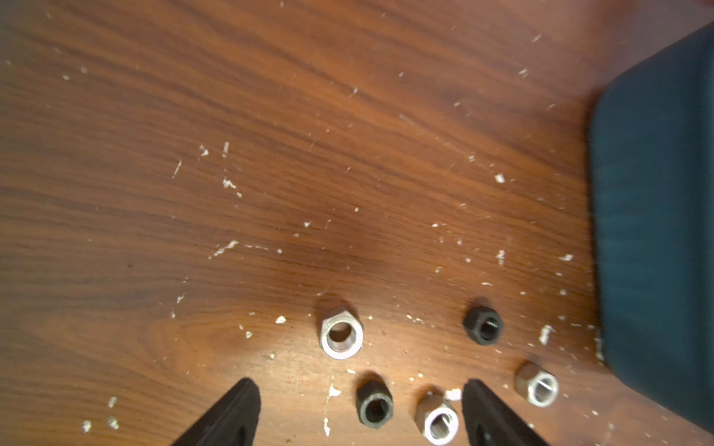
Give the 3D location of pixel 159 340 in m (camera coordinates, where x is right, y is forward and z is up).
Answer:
(-0.102, 0.128, -0.047)

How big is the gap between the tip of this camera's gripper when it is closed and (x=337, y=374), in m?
0.061

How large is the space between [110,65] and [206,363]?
0.469ft

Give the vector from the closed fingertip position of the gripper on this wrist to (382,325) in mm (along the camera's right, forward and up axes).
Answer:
(15, 60, 3)

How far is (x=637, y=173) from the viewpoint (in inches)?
5.86

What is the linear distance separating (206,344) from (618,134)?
270 mm

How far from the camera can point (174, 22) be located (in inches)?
4.78

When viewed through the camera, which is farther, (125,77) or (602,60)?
(602,60)

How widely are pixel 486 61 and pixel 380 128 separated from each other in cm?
8.4

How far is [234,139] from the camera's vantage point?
13.0 centimetres

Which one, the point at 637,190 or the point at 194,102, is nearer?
the point at 194,102

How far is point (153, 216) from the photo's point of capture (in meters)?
0.124

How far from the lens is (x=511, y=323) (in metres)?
0.177

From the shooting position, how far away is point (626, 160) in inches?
6.01

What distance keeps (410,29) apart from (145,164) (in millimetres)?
160

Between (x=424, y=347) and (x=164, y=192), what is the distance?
0.169m

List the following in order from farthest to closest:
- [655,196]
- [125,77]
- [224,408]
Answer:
[655,196] > [125,77] > [224,408]

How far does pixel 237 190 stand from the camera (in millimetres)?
132

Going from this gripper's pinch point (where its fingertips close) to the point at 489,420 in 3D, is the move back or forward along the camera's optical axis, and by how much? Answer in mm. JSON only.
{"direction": "back", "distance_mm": 23}

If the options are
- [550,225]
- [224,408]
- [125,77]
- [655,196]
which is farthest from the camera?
[550,225]

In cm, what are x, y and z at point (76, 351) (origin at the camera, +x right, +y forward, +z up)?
(-13.6, 12.0, -4.9)

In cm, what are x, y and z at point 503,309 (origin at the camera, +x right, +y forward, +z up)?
(10.2, 17.5, -4.4)

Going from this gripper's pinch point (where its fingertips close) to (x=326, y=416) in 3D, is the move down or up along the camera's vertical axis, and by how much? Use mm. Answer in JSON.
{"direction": "down", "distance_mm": 47}

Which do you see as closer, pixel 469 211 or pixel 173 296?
pixel 173 296

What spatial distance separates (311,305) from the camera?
145 millimetres

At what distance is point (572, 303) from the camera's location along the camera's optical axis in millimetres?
188
